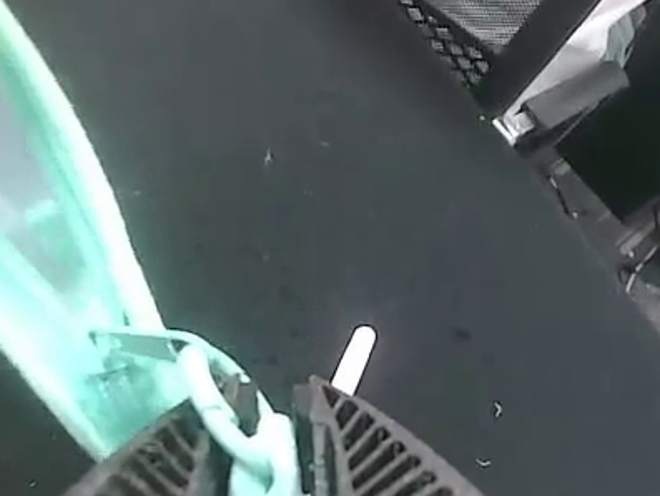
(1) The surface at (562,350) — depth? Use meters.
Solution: Roughly 0.457 m.
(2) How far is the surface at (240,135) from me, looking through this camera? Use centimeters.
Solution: Roughly 43.7 cm.
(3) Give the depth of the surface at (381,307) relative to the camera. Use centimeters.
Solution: Roughly 41.7 cm.
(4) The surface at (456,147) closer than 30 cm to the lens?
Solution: Nope.
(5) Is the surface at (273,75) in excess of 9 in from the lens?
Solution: Yep.
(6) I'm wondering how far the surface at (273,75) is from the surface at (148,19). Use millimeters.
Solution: Roughly 80 mm.
